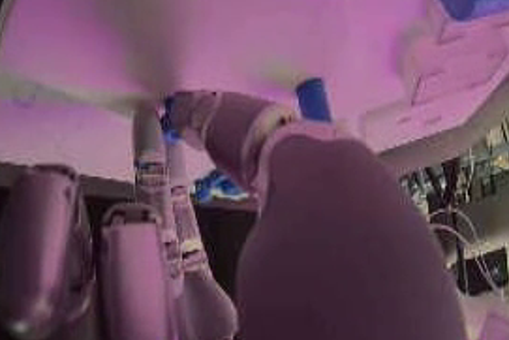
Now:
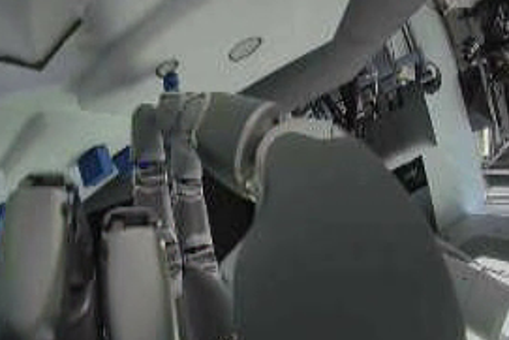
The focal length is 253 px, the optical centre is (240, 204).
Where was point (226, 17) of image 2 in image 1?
[437, 105]
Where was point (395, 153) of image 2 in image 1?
[483, 238]
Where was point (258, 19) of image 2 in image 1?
[443, 108]
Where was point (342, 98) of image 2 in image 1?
[444, 173]
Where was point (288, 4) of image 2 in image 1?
[456, 103]
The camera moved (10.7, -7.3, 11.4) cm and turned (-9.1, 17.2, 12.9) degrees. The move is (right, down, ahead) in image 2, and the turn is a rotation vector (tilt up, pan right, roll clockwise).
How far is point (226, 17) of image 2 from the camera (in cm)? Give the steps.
Same point in image 1: (437, 105)
Lens distortion: too large to triangulate
Depth by eye ≈ 10.4 cm
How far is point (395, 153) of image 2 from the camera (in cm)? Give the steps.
Same point in image 1: (483, 238)
Lens distortion: too large to triangulate
Depth by eye ≈ 131.1 cm
